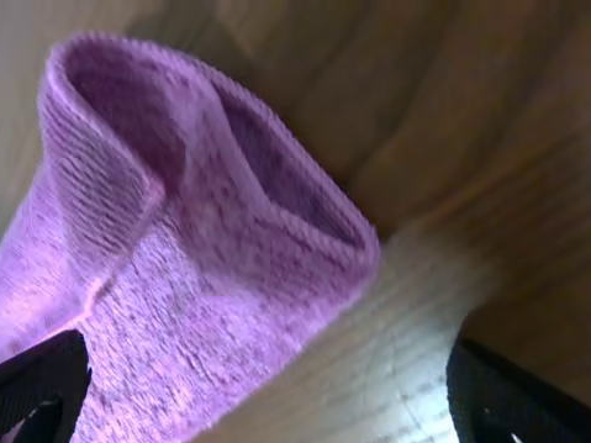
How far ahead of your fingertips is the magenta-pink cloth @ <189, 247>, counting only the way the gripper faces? 3.9 cm.
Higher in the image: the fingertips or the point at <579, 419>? The fingertips are higher in the image.
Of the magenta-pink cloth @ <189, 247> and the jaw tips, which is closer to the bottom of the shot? The jaw tips are closer to the bottom edge than the magenta-pink cloth @ <189, 247>.
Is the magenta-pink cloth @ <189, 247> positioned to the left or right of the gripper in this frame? I'm going with left.
